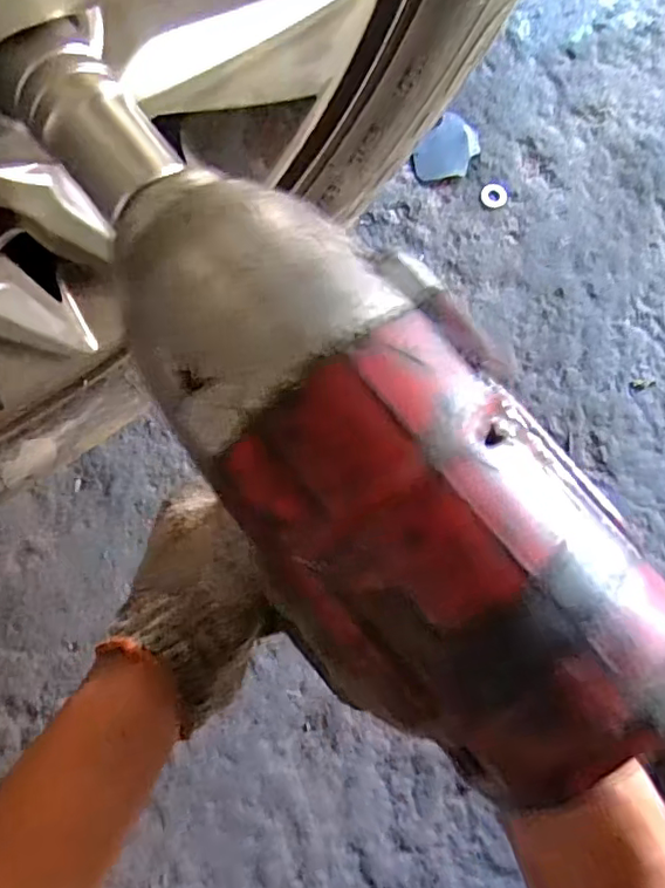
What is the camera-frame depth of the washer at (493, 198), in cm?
62.9
